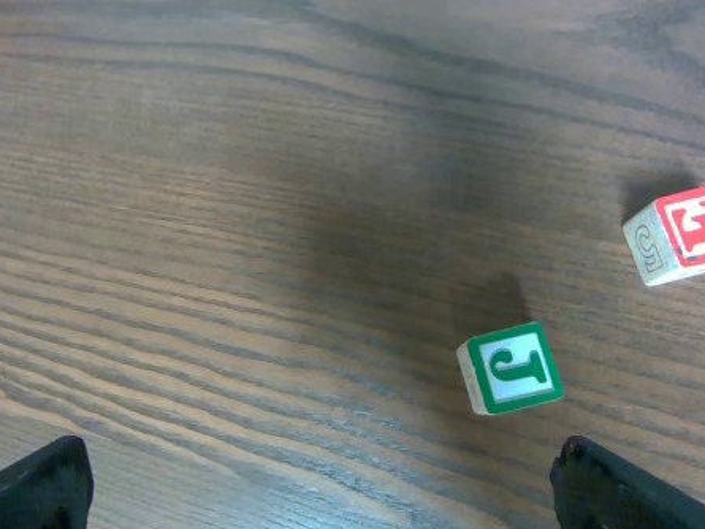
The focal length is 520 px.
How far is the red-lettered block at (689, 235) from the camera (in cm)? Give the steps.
Physical size ≈ 3.2 cm
Endpoints: (673, 195), (704, 271)
Apparent size = √((704 - 673)² + (271 - 195)²) = 82 px
Distance from the camera = focal length × physical size / apparent size = 520 × 3.2 / 82 = 20.3 cm
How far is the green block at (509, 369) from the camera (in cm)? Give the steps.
Physical size ≈ 3.0 cm
Endpoints: (498, 332), (521, 409)
Apparent size = √((521 - 498)² + (409 - 332)²) = 80 px
Distance from the camera = focal length × physical size / apparent size = 520 × 3.0 / 80 = 19.5 cm
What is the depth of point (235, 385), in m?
0.238
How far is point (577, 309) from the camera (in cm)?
22.6
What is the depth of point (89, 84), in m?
0.286
